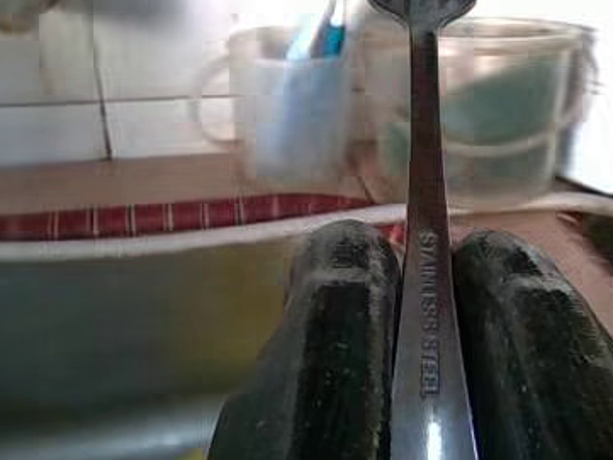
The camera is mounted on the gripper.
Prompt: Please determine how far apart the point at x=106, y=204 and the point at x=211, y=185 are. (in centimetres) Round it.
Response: Somewhere around 6 cm.

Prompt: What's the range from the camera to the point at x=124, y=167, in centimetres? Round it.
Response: 42 cm.

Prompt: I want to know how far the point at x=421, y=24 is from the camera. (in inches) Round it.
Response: Estimated at 5 in.

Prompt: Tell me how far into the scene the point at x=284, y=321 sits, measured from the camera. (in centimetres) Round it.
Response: Close to 8 cm.

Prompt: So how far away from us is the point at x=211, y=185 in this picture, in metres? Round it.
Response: The point at x=211, y=185 sits about 0.41 m away.

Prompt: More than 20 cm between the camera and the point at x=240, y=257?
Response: yes

